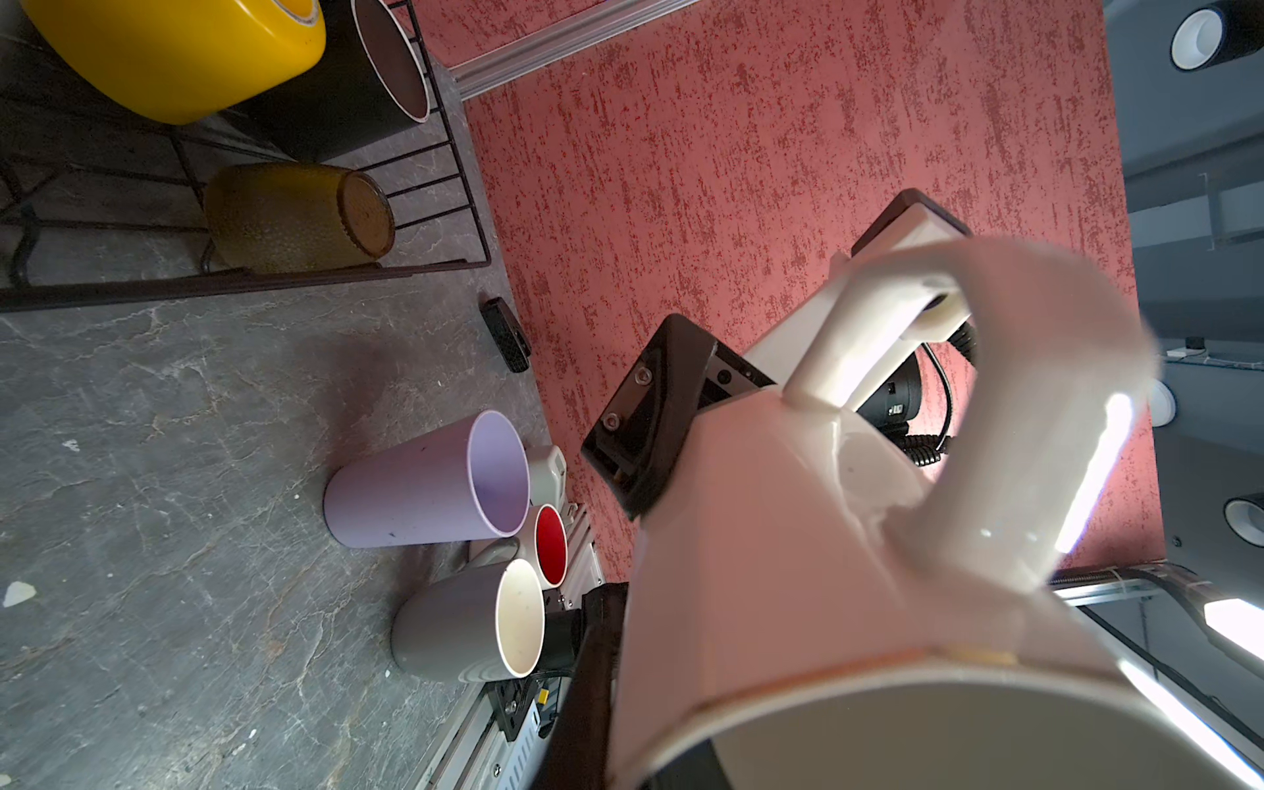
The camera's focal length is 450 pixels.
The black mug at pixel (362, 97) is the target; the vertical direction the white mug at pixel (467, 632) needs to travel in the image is up.
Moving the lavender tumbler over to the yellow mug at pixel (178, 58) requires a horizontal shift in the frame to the left.
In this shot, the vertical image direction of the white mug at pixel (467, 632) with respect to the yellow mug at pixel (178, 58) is down.
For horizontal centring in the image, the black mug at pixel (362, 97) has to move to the right.
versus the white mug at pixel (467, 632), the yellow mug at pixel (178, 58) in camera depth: closer
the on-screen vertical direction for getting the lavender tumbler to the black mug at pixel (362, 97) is up
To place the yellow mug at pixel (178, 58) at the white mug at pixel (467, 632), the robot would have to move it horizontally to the right in the image.
